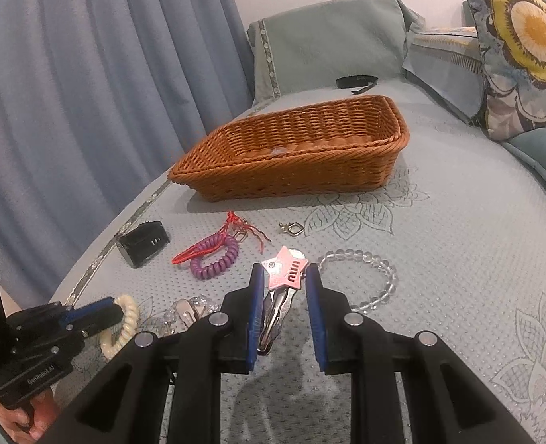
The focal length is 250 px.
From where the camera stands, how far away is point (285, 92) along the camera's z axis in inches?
42.38

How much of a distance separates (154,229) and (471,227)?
13.27 inches

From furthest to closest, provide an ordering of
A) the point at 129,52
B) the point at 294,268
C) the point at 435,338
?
the point at 129,52 > the point at 294,268 > the point at 435,338

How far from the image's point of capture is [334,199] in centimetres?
25.3

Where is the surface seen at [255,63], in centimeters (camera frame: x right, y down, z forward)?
(-10.1, -80.3, 106.1)

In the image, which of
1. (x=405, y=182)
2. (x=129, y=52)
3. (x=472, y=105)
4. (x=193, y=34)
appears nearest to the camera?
(x=405, y=182)

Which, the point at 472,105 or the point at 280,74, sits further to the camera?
the point at 280,74

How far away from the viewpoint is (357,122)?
33.2 cm

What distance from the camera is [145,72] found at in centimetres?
59.1

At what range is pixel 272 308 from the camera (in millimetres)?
114

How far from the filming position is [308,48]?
3.084 feet

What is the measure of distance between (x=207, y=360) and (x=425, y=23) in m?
1.459

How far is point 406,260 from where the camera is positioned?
167 mm

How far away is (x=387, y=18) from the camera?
73.5cm

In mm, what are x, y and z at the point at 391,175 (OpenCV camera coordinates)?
(137, -53, 258)

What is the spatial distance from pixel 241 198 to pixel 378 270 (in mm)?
197

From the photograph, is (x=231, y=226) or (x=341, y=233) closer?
(x=341, y=233)

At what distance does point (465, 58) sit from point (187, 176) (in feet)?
1.944

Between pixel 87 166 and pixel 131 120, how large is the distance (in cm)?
23.3

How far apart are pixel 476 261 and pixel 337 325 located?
15.0 centimetres

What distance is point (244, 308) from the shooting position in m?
0.088

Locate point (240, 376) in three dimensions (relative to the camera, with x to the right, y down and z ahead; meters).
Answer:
(-0.023, 0.102, 0.137)

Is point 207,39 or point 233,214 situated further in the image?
point 207,39
